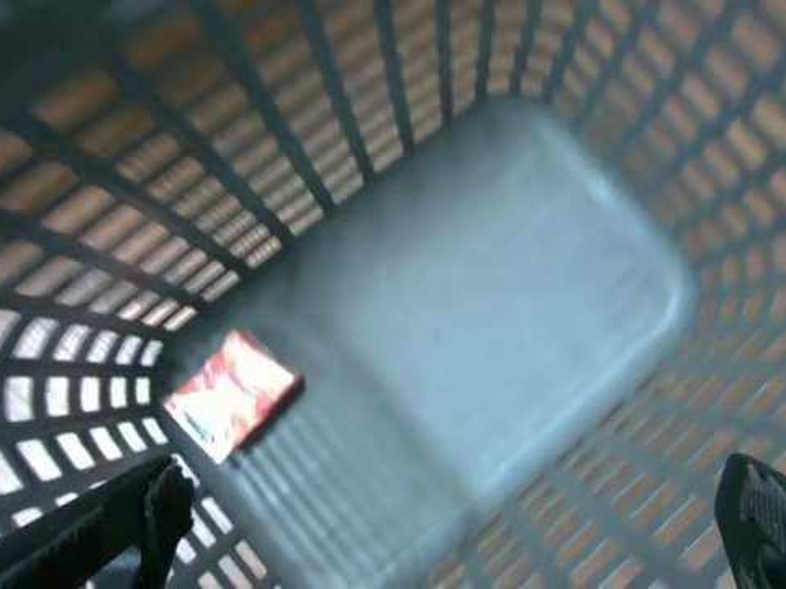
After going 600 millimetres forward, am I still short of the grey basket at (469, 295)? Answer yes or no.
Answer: No.
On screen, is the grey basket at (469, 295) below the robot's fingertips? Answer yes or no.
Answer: No.
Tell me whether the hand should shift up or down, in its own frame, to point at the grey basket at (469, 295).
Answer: Down.
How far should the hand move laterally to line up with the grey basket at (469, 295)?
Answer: Right: 12 millimetres.
